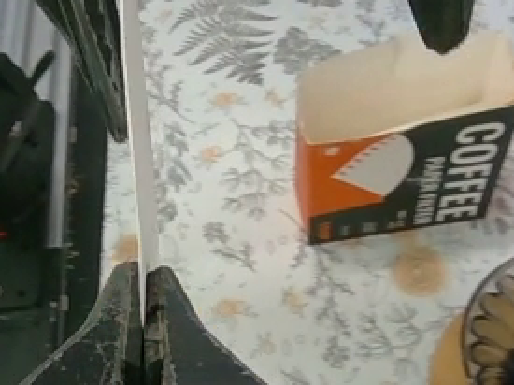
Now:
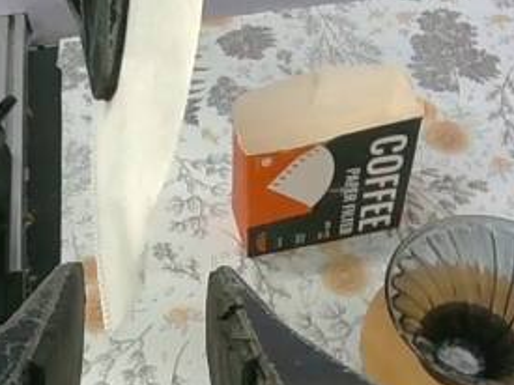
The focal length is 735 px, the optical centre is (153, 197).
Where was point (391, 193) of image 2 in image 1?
[480, 183]
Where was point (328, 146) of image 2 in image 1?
[406, 135]
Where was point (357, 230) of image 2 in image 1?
[436, 220]
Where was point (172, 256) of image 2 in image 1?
[224, 239]
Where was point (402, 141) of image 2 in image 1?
[497, 129]
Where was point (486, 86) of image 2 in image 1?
out of view
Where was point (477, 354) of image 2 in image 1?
out of view
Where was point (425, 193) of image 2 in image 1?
out of view
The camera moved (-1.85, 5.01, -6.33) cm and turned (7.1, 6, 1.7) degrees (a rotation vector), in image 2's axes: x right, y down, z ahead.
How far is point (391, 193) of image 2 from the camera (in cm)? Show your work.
Match in image 1: (480, 183)
Lens distortion: small
Without the rotation = (480, 183) rotated by (-7.1, -6, -1.7) degrees = (394, 265)
Parallax in y = 265 − 193 = 72 px
Pixels from centre = 265 − 197 = 68 px
Depth = (focal length × move down − pixels from centre × move ahead) / parallax = (735 × 5.01 − 68 × (-6.33)) / 72 = (3682.35 − (-430.44)) / 72 = 4112.79 / 72 = 57.1 cm
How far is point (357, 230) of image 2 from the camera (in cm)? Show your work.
Match in image 1: (436, 220)
Lens distortion: small
Without the rotation = (436, 220) rotated by (-7.1, -6, -1.7) degrees = (355, 303)
Parallax in y = 303 − 230 = 73 px
Pixels from centre = 303 − 197 = 106 px
Depth = (focal length × move down − pixels from centre × move ahead) / parallax = (735 × 5.01 − 106 × (-6.33)) / 73 = (3682.35 − (-670.98)) / 73 = 4353.33 / 73 = 59.6 cm
